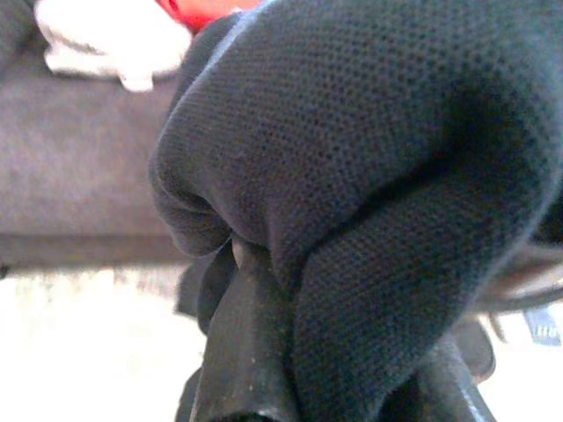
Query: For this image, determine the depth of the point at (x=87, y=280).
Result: 83.2 centimetres.
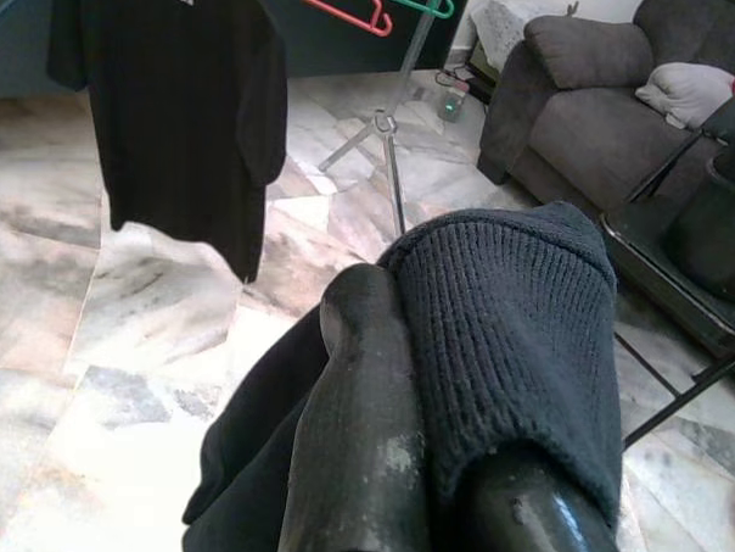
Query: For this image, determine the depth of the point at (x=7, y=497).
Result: 79.9 centimetres.
